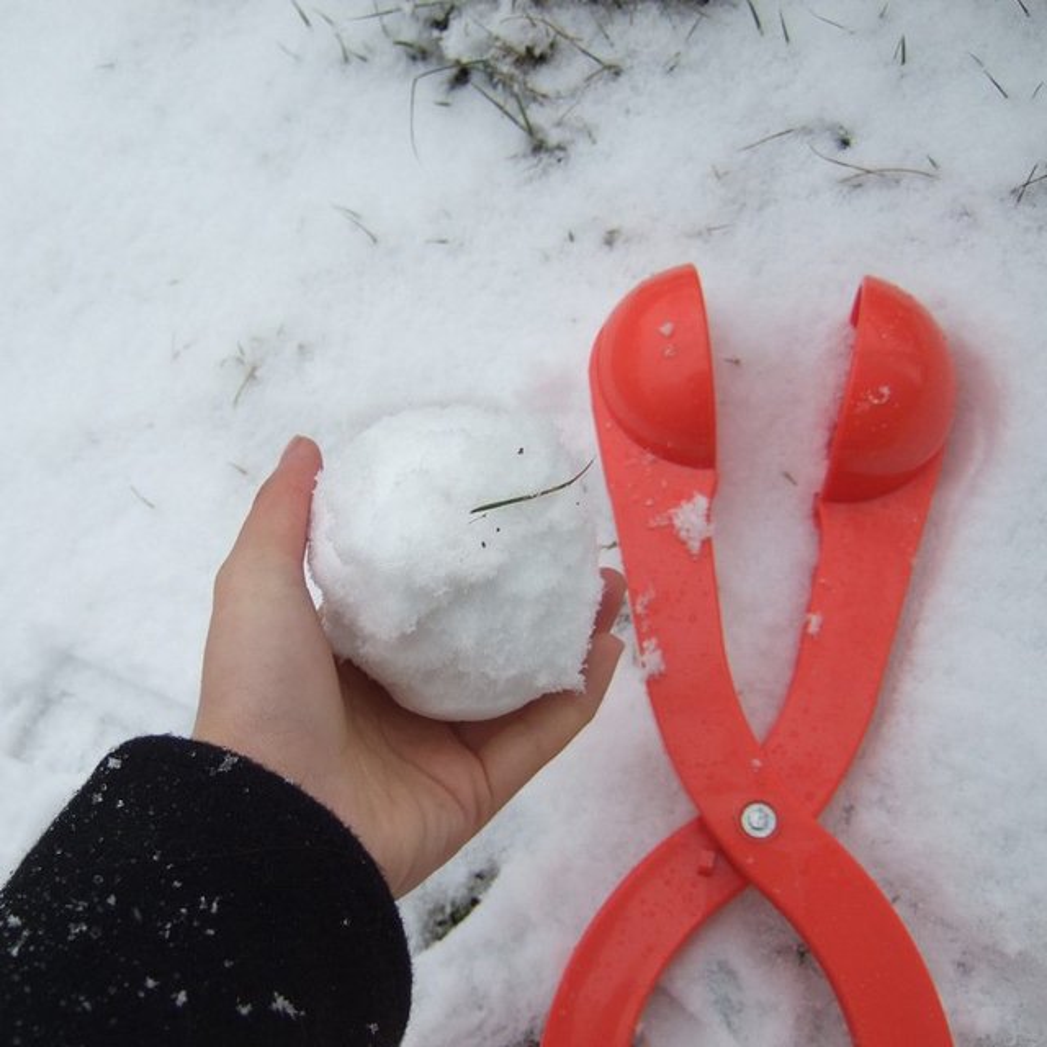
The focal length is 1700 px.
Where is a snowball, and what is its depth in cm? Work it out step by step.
Location: (457, 560)
Endpoints: (398, 416), (516, 707)
Size in pixels = sqrt((516 - 398)^2 + (707 - 416)^2) = 314 px
Actual size ≈ 7.2 cm
Distance = focal length * actual size / size in pixels = 1700 * 7.2 / 314 = 39.0 cm
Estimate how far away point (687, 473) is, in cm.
47.5
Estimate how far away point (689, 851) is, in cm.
45.9
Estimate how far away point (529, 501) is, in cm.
39.0
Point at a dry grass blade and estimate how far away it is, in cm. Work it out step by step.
Location: (535, 494)
Endpoints: (470, 514), (594, 460)
Size in pixels = sqrt((594 - 470)^2 + (514 - 460)^2) = 135 px
Actual size ≈ 3.1 cm
Distance = focal length * actual size / size in pixels = 1700 * 3.1 / 135 = 39.0 cm
